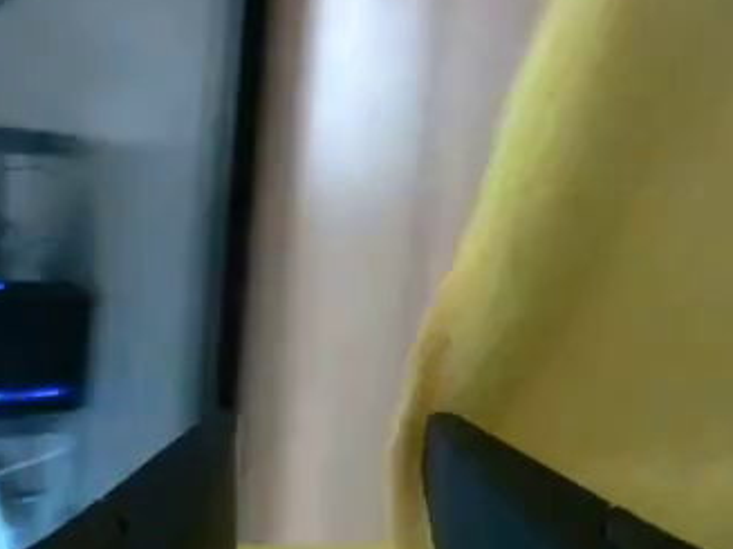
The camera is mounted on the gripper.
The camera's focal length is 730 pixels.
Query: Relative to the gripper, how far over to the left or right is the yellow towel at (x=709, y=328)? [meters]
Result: 0.061 m right
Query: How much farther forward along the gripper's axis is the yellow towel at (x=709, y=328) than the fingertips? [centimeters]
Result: 1.6 cm
